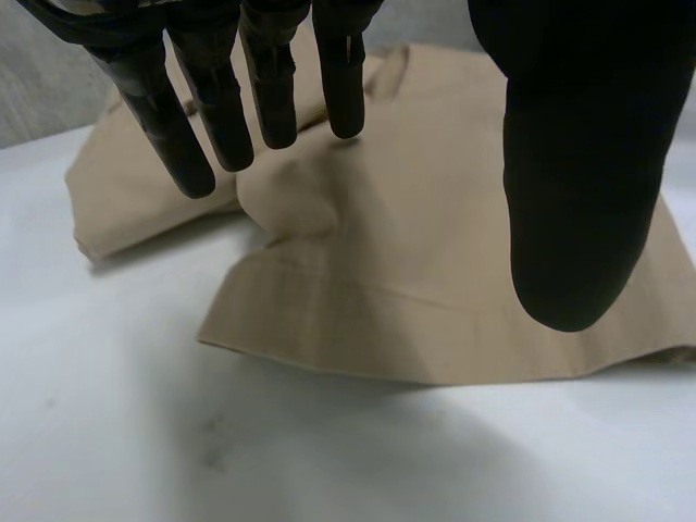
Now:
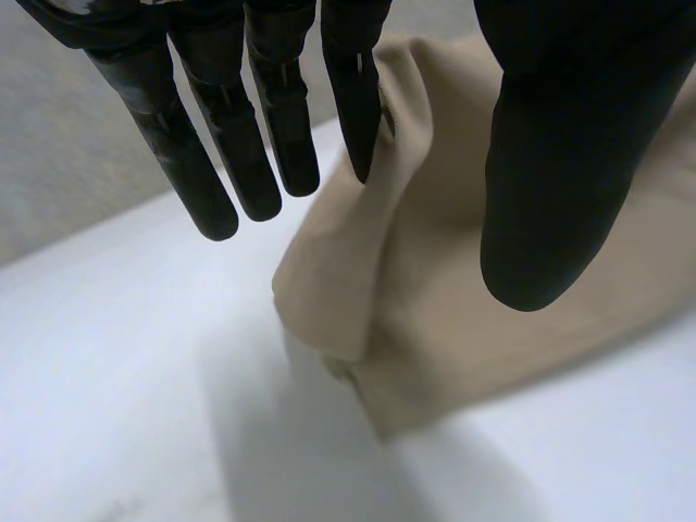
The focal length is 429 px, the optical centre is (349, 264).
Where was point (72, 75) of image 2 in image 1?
out of view
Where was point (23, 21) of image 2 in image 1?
out of view
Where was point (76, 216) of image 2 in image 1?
out of view
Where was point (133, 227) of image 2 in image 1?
out of view
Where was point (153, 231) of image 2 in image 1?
out of view
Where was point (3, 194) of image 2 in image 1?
out of view
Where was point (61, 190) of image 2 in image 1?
out of view
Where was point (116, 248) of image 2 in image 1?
out of view
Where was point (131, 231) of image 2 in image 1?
out of view
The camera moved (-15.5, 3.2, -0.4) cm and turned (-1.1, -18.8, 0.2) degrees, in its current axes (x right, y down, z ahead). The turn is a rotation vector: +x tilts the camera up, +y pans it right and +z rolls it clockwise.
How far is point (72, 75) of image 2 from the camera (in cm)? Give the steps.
In image 1: out of view, so can't triangulate
Estimated depth ≈ 58.1 cm
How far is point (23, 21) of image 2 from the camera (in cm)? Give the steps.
In image 1: out of view, so can't triangulate
Estimated depth ≈ 54.2 cm
